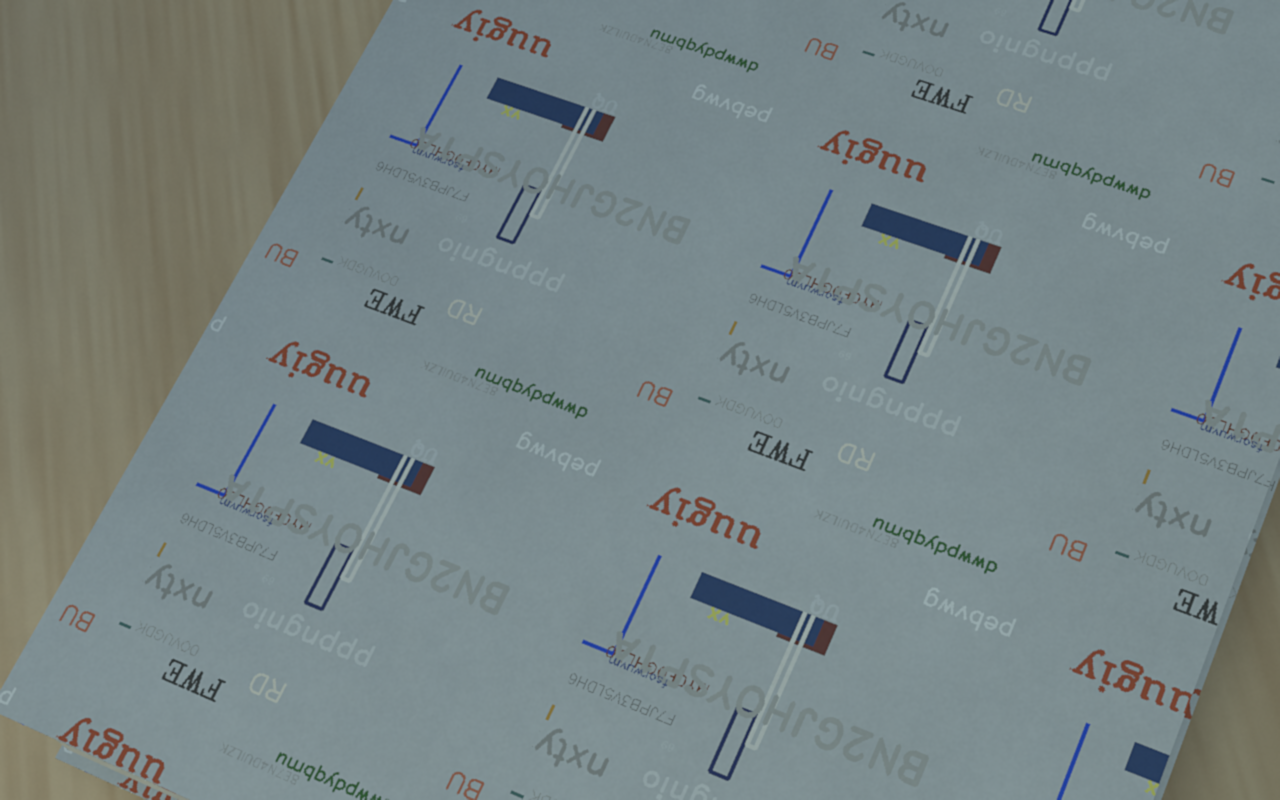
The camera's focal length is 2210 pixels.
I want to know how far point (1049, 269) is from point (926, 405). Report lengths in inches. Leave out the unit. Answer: 1.2
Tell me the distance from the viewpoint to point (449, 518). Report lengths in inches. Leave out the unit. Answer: 13.3
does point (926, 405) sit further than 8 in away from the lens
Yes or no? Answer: Yes
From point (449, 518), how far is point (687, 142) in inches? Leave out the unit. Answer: 2.9
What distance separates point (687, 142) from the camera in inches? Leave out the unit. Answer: 14.2
